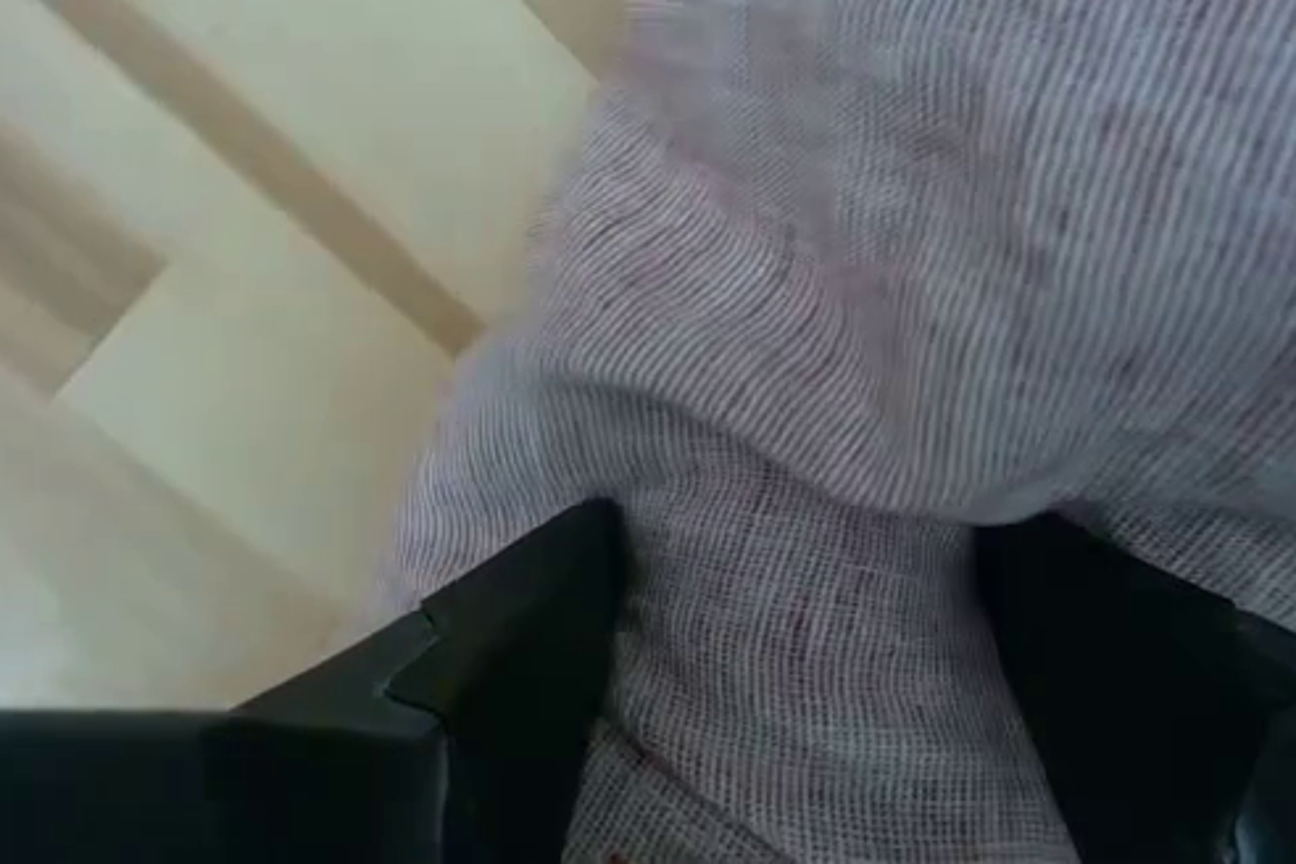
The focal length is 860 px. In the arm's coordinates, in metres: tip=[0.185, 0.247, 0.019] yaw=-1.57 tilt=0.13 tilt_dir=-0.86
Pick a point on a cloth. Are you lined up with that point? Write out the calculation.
Cloth: at (794, 483)
Spot straight below the gripper: (801, 540)
Offset right in the image ≈ -0.003 m
Offset up in the image ≈ 0.012 m
Image right, in the arm's axes = (cos(yaw), sin(yaw)) = (cos(-1.57), sin(-1.57)) = (0.001, -1.000)
Image up, in the arm's axes = (-sin(yaw), cos(yaw)) = (1.000, 0.001)
Move = offset right * image right + offset up * image up = -0.003 * (0.001, -1.000) + 0.012 * (1.000, 0.001) = (0.012, 0.003) m
Goal = tip + move = (0.185, 0.247) + (0.012, 0.003) = (0.197, 0.250) m
Distance to move = sqrt(0.012^2 + 0.003^2) = 0.012 m
Lined up (within 0.02 m)? 0.012 < 0.02, so yes
